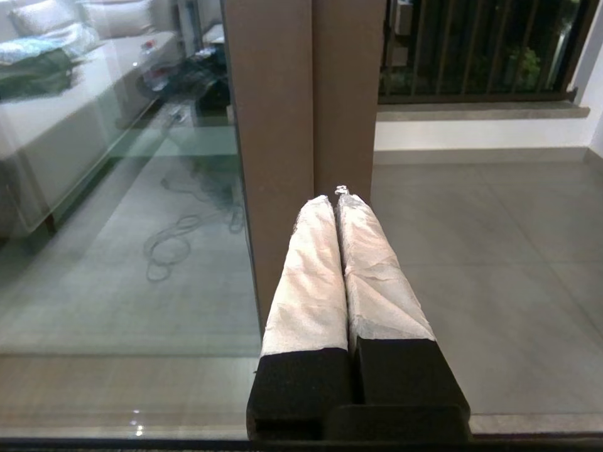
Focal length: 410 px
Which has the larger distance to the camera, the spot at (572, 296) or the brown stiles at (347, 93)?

The spot at (572, 296).

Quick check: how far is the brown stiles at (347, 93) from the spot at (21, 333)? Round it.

1.3 m.

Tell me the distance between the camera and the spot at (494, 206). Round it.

1.7 m.

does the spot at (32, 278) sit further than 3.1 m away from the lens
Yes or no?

No.

